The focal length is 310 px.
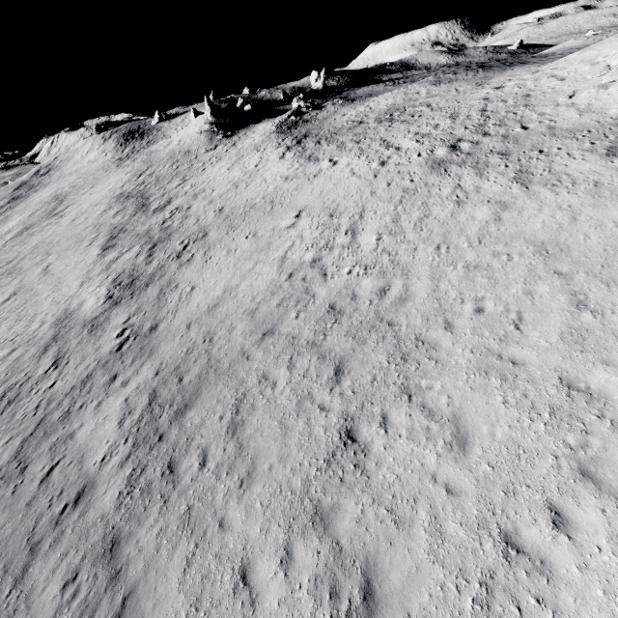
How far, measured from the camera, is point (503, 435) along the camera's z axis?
770cm

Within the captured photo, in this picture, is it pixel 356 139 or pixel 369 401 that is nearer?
pixel 369 401

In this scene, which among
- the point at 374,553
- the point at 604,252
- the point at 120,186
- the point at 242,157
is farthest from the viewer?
the point at 120,186

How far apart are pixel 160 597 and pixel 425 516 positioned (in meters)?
6.49

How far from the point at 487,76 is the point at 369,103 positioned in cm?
1327

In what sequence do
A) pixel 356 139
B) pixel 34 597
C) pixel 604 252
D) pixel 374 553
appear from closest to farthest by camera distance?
pixel 374 553 → pixel 34 597 → pixel 604 252 → pixel 356 139

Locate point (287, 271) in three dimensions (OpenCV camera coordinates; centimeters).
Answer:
(-116, -198, 1645)

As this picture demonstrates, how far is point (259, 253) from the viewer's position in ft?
61.0

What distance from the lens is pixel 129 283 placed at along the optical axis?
66.7ft

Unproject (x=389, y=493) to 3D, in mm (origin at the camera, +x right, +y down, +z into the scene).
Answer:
(1988, 4558, 7617)

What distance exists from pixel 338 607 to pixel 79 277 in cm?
2607

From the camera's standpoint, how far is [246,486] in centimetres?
877

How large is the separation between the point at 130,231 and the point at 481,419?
98.0 ft

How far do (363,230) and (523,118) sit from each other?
521 inches

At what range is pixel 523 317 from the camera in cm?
988

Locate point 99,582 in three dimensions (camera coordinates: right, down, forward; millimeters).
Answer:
(-5286, 6921, 7812)

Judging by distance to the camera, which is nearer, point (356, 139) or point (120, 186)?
point (356, 139)

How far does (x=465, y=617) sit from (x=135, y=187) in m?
47.2

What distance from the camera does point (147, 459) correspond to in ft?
33.8

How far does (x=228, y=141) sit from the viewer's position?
43500mm

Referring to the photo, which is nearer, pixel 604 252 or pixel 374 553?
pixel 374 553

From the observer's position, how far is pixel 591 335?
8.70 meters

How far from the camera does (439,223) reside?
15094 mm
